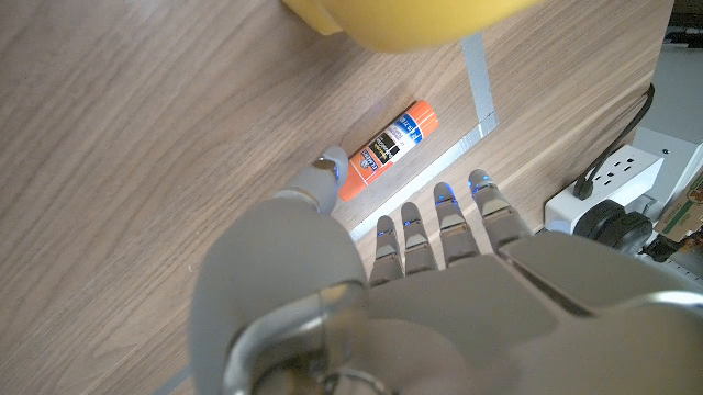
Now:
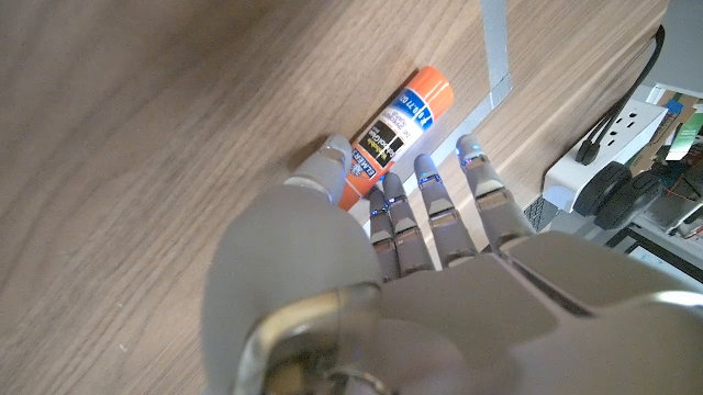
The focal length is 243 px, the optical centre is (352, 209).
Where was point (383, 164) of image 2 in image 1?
[384, 162]
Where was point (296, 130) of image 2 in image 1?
[327, 132]
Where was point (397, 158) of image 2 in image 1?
[394, 160]
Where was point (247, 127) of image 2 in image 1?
[297, 126]
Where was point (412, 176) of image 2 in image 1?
[412, 181]
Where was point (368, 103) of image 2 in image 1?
[378, 120]
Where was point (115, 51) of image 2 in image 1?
[237, 76]
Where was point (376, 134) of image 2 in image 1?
[381, 141]
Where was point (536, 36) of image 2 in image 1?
[517, 85]
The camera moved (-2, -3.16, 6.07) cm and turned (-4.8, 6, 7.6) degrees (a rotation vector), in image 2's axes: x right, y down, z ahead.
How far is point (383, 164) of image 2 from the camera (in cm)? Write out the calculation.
Match in image 1: (384, 162)
Lens distortion: small
Corrected for the turn = (384, 162) rotated by (4.8, -6, -7.6) degrees = (351, 139)
Parallax in x = 351 − 383 = -32 px
Pixels from centre = 351 − 352 = -1 px
Depth = (focal length × move right − pixels from centre × move ahead) / parallax = (243 × (-2) − (-1) × 6.07) / (-32) = (-486 − (-6.07)) / (-32) = -479.93 / (-32) = 15.0 cm
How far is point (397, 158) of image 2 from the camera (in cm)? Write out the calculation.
Match in image 1: (394, 160)
Lens distortion: small
Corrected for the turn = (394, 160) rotated by (4.8, -6, -7.6) degrees = (361, 136)
Parallax in x = 361 − 397 = -36 px
Pixels from centre = 361 − 352 = 9 px
Depth = (focal length × move right − pixels from centre × move ahead) / parallax = (243 × (-2) − 9 × 6.07) / (-36) = (-486 − 54.63) / (-36) = -540.63 / (-36) = 15.0 cm
